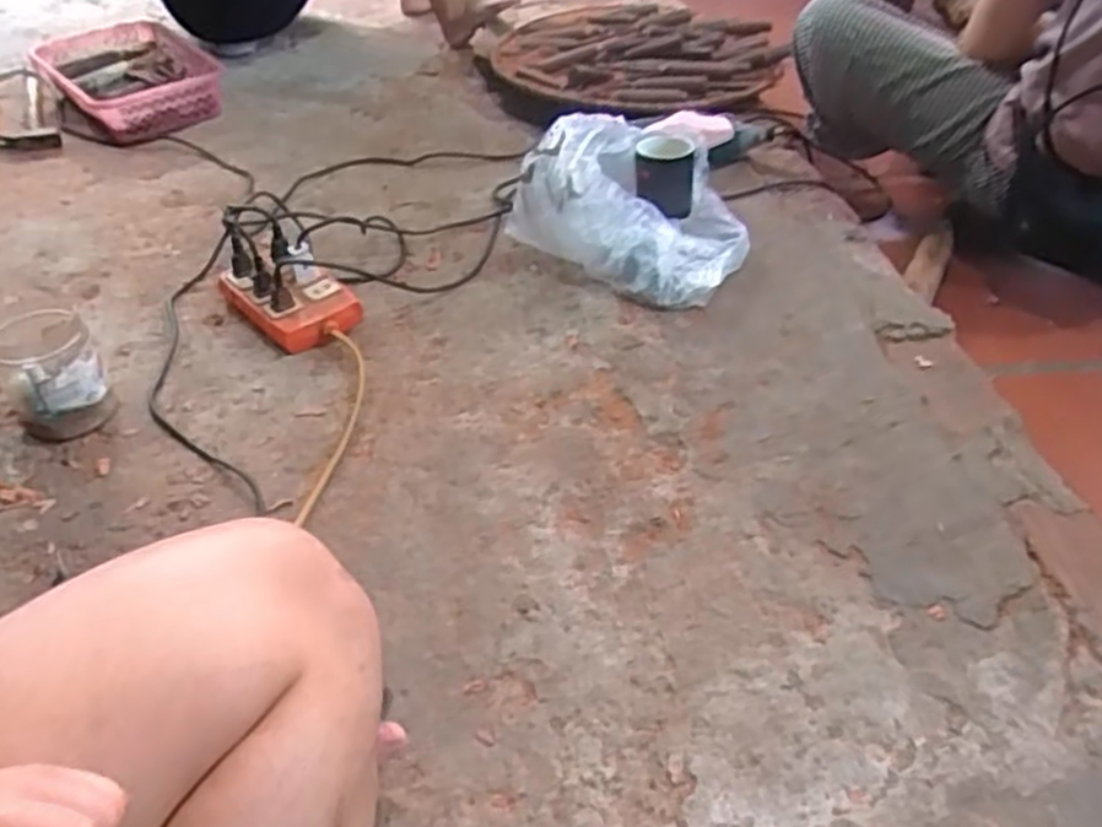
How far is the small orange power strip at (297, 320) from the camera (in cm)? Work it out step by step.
Edge pixels: (222, 295), (363, 309)
True size: about 17.3 cm
Size in pixels = sqrt((363 - 222)^2 + (309 - 295)^2) = 142 px
Focal length: about 860 px
Depth = focal length * true size / size in pixels = 860 * 17.3 / 142 = 104.8 cm
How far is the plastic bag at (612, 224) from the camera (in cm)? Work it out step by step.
Edge pixels: (521, 172), (749, 249)
True size: about 31.4 cm
Size in pixels = sqrt((749 - 521)^2 + (249 - 172)^2) = 241 px
Depth = focal length * true size / size in pixels = 860 * 31.4 / 241 = 112.0 cm
